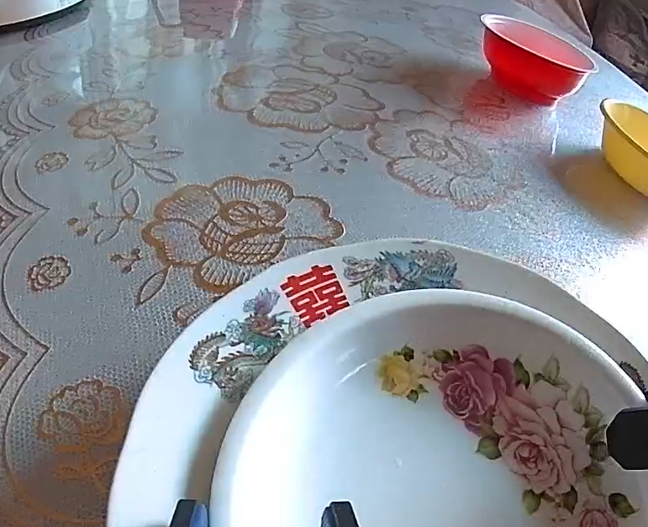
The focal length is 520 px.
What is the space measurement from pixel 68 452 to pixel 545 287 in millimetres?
187

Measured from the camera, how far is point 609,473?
14.4cm

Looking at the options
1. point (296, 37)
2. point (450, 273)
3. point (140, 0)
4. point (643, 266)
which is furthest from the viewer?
point (140, 0)

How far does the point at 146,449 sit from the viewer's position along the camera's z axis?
4.73 inches

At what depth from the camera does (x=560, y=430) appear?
0.157 meters

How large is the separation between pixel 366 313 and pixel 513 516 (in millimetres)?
82

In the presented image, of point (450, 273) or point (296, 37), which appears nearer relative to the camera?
point (450, 273)

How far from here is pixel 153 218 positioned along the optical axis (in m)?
0.241

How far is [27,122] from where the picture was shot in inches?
11.75

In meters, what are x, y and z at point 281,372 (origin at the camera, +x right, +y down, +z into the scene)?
(-0.011, 0.029, 0.136)

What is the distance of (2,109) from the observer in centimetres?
31.1

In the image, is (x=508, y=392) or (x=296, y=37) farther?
(x=296, y=37)

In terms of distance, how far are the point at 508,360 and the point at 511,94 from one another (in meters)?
0.348

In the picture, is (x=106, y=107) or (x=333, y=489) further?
(x=106, y=107)

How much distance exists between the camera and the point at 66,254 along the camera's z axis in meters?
0.218

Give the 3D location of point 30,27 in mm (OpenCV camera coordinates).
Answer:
(-286, -265, 436)

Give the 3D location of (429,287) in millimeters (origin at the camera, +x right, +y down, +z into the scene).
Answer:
(38, 8, 187)

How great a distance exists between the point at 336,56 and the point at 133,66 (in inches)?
6.50

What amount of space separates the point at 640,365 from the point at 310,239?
0.511 feet

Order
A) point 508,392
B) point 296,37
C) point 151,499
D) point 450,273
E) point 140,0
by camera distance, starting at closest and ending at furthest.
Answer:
point 151,499 → point 508,392 → point 450,273 → point 296,37 → point 140,0

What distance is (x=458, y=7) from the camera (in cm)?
63.9

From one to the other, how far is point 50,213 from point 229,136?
0.116 meters

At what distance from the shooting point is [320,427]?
0.468 ft
